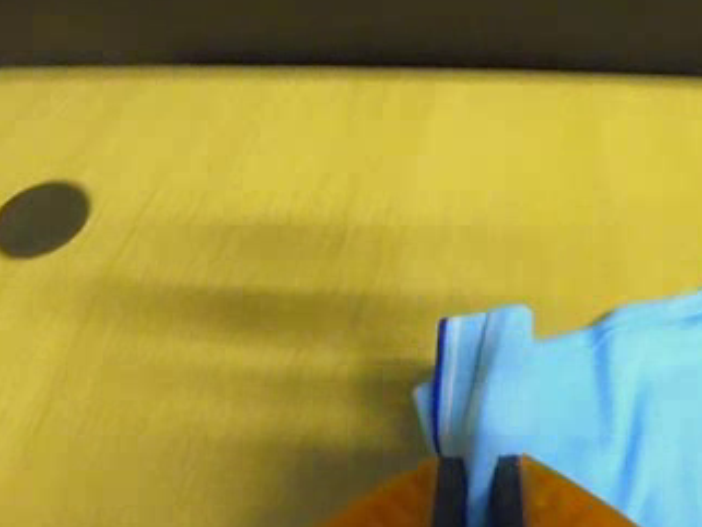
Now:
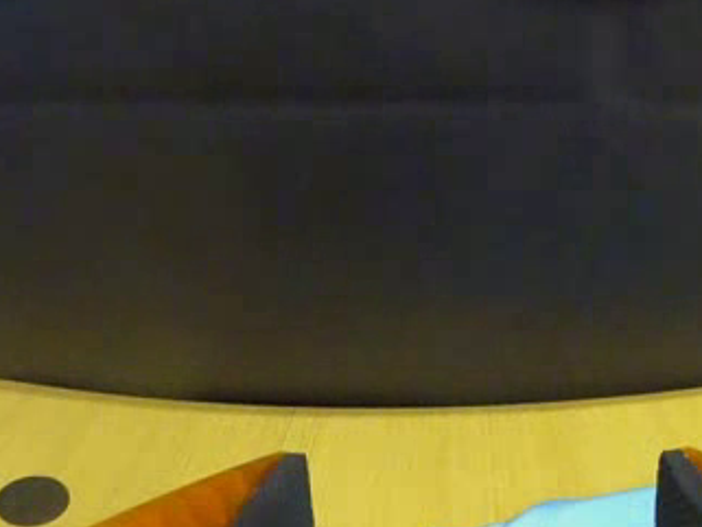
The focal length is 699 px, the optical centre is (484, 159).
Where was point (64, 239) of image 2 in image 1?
out of view
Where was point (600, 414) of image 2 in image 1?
out of view
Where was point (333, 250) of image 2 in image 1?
out of view
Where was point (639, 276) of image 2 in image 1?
out of view
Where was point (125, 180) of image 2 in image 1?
out of view
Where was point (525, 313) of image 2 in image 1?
out of view
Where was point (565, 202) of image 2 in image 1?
out of view
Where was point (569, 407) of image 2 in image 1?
out of view
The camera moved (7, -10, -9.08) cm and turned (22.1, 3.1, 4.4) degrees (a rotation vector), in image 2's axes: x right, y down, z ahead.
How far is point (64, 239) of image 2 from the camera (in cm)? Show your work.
Match in image 1: out of view, so can't triangulate
Depth ≈ 32.9 cm
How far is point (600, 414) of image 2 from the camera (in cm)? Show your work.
Match in image 1: out of view, so can't triangulate
Depth ≈ 44.1 cm
